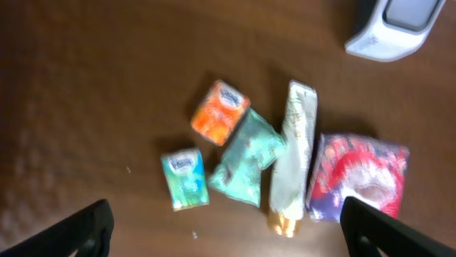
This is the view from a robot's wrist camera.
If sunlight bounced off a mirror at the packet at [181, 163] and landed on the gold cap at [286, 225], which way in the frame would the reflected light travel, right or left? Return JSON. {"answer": "right"}
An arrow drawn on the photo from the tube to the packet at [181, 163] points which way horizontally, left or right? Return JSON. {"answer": "left"}
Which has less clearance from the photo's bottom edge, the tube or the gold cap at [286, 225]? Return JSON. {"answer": "the gold cap"}
